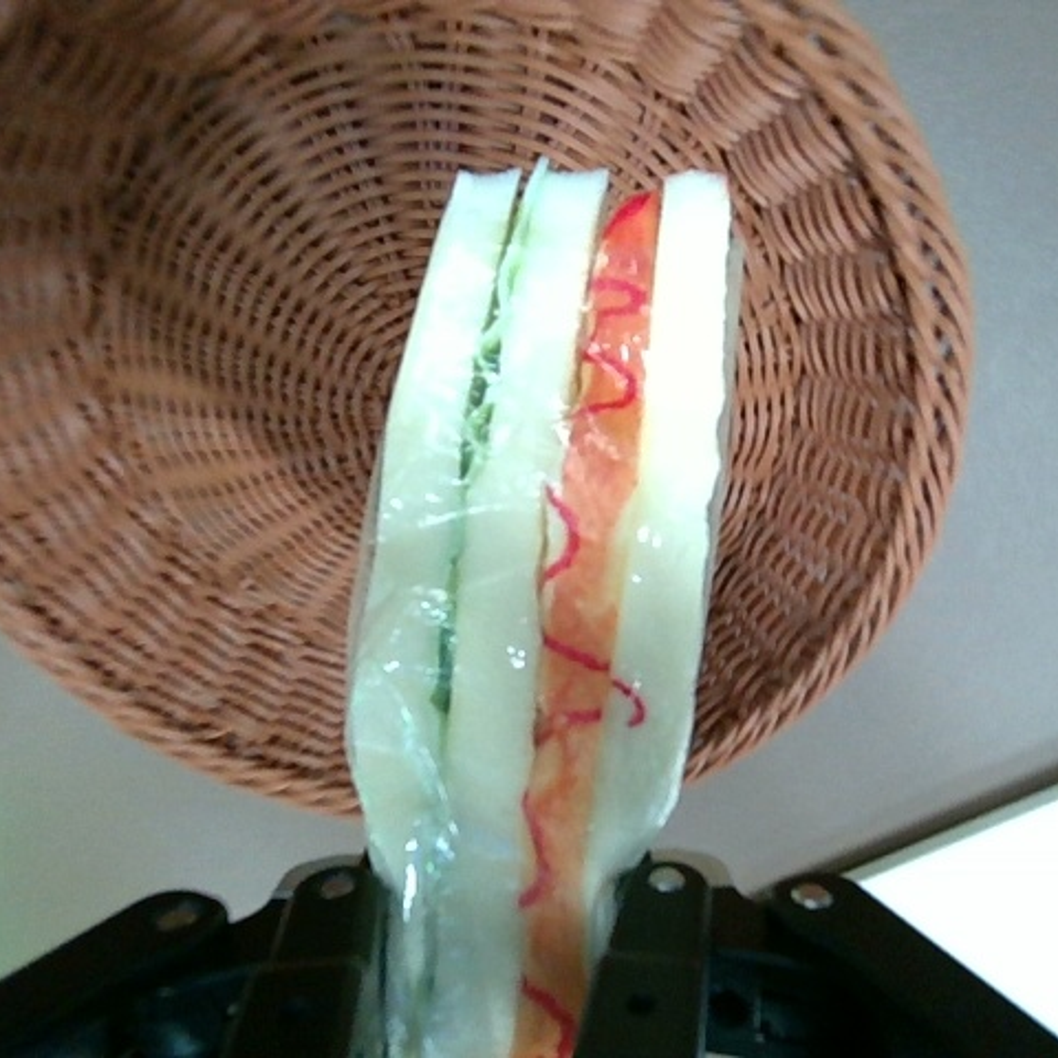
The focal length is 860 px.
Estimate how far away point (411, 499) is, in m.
0.128
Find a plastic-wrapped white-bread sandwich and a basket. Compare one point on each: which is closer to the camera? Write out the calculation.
Plastic-wrapped white-bread sandwich: pixel (549, 490), depth ~ 12.6 cm
Basket: pixel (177, 199), depth ~ 23.4 cm
Compare the depths: 12.6 < 23.4
Closer to the camera: plastic-wrapped white-bread sandwich
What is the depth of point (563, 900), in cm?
11.5
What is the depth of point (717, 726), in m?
0.296
